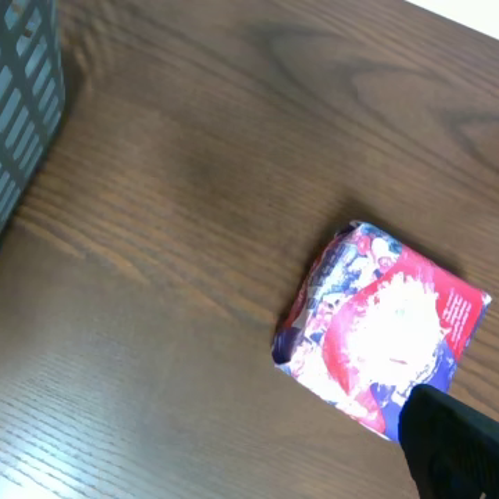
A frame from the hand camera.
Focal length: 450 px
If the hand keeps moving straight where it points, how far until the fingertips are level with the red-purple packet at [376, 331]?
19.3 centimetres
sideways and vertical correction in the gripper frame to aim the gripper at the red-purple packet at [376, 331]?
13.9 centimetres to the right, then 12.2 centimetres down
